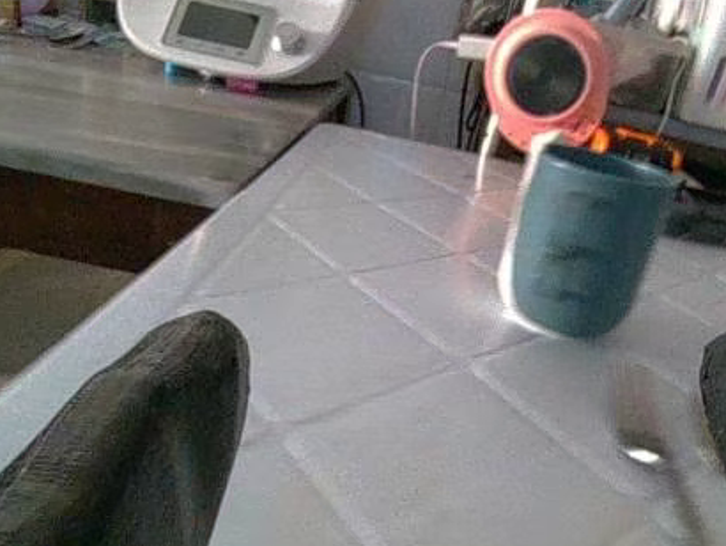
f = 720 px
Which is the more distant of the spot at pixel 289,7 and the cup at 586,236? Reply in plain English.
the spot at pixel 289,7
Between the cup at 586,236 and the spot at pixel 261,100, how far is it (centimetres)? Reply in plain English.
Roughly 57.9cm in a straight line.
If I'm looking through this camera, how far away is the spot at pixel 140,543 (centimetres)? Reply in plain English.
Its depth is about 6.7cm.
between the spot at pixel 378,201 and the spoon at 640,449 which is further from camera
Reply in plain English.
I'd go with the spot at pixel 378,201.
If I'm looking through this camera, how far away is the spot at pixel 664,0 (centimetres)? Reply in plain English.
Somewhere near 87.5cm.
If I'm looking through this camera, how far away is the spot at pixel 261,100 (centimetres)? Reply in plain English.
Roughly 84.3cm from the viewpoint.
